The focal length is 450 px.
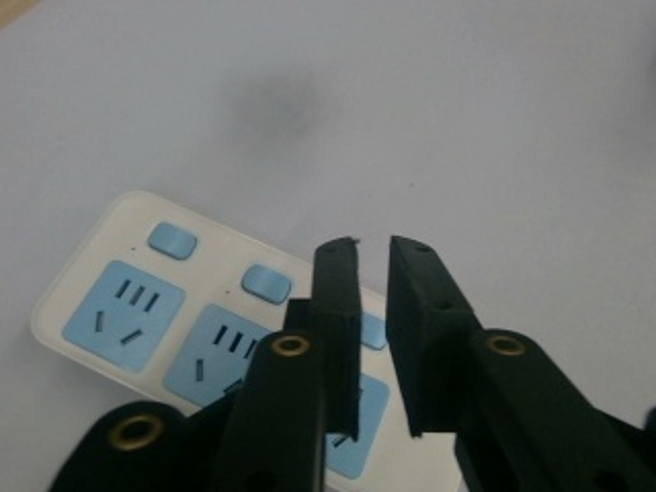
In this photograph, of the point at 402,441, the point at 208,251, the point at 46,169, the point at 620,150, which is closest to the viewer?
the point at 402,441

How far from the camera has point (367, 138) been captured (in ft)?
0.79

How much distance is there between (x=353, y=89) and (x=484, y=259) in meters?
0.12

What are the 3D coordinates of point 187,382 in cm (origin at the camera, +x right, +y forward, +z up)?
(-5.0, 15.9, -4.9)

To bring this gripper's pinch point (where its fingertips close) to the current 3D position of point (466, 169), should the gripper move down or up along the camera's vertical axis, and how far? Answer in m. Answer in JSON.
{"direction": "up", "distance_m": 0.049}

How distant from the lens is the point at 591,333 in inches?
8.17

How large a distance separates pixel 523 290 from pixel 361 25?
184mm

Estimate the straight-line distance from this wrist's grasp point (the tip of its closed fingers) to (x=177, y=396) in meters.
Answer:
0.09

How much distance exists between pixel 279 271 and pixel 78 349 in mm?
78

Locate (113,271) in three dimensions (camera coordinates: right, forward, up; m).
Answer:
(-0.083, 0.172, -0.010)

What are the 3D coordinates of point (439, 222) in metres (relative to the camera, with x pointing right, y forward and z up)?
(0.056, 0.224, 0.012)

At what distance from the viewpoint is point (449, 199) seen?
230 mm

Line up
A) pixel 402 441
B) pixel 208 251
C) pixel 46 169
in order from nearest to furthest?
pixel 402 441 < pixel 208 251 < pixel 46 169

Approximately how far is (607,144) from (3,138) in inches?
12.82

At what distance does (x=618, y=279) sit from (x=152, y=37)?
0.933ft

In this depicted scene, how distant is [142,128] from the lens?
23.4 cm

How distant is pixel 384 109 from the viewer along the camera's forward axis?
249mm

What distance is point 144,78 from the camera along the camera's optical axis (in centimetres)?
24.6

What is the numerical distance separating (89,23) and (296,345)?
27.1cm

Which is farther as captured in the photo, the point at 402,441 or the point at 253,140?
the point at 253,140

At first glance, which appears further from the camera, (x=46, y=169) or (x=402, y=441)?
(x=46, y=169)

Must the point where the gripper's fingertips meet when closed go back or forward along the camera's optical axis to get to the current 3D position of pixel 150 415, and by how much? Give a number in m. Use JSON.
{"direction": "back", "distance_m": 0.054}

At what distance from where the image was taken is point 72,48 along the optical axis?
0.822 feet

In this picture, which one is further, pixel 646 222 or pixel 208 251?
pixel 646 222

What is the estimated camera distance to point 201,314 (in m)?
0.17

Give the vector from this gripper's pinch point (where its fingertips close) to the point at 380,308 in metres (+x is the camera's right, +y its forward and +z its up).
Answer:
(0.010, 0.062, -0.017)

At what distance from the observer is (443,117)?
0.821ft
